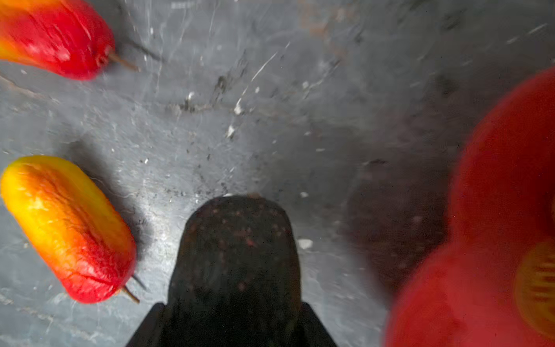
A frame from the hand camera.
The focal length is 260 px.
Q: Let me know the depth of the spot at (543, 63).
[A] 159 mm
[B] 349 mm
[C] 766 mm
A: A
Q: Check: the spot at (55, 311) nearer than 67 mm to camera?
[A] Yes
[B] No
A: B
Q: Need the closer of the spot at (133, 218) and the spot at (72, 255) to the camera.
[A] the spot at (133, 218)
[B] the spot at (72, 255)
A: B
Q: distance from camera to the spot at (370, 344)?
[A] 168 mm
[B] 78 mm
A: A
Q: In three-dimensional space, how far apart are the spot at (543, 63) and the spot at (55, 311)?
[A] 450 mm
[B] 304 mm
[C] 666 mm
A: B
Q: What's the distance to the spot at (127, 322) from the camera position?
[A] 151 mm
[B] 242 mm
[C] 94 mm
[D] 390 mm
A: A
